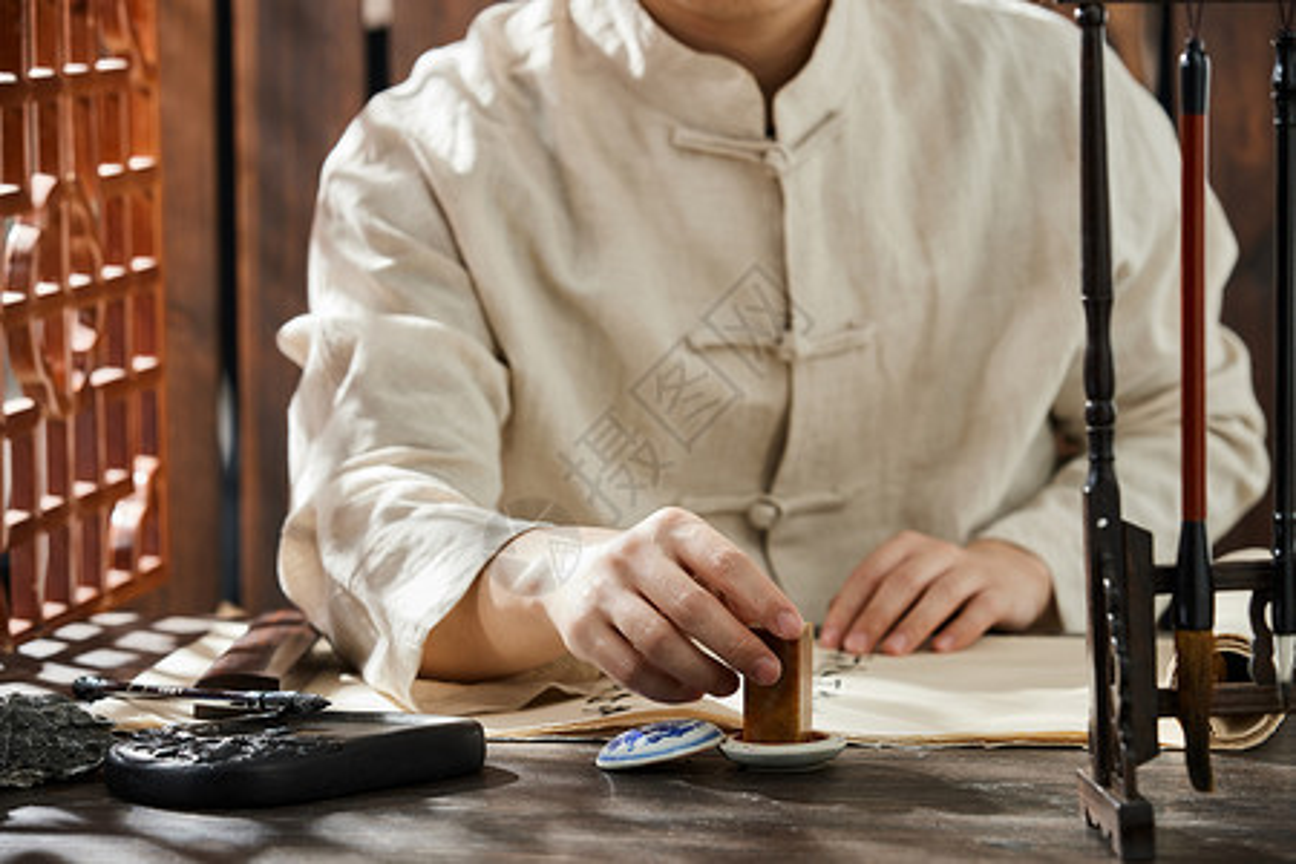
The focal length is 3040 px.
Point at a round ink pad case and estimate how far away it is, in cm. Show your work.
Position in the image: (658, 744)
Opposite edges: (594, 761), (718, 730)
Apparent span = √((718 − 594)² + (761 − 730)²) = 128 px
Physical span ≈ 5.1 cm
Distance from the camera = focal length × physical span ÷ apparent span = 3040 × 5.1 ÷ 128 = 121.1 cm
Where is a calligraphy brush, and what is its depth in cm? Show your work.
Position in the image: (1193, 433)
Opposite edges: (1193, 36), (1199, 790)
Apparent span = √((1199 − 1193)² + (790 − 36)²) = 754 px
Physical span ≈ 27.6 cm
Distance from the camera = focal length × physical span ÷ apparent span = 3040 × 27.6 ÷ 754 = 111.3 cm
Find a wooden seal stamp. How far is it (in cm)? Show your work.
Position in the image: (781, 695)
Opposite edges: (767, 741), (807, 626)
Apparent span = √((807 − 767)² + (741 − 626)²) = 122 px
Physical span ≈ 4.9 cm
Distance from the camera = focal length × physical span ÷ apparent span = 3040 × 4.9 ÷ 122 = 122.1 cm
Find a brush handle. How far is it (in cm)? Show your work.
Position in the image: (1196, 275)
Opposite edges: (1190, 516), (1196, 38)
Apparent span = √((1196 − 1190)² + (516 − 38)²) = 478 px
Physical span ≈ 17.3 cm
Distance from the camera = focal length × physical span ÷ apparent span = 3040 × 17.3 ÷ 478 = 110.0 cm
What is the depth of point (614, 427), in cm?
161.4
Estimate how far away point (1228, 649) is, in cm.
126.9
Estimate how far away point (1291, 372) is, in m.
1.135
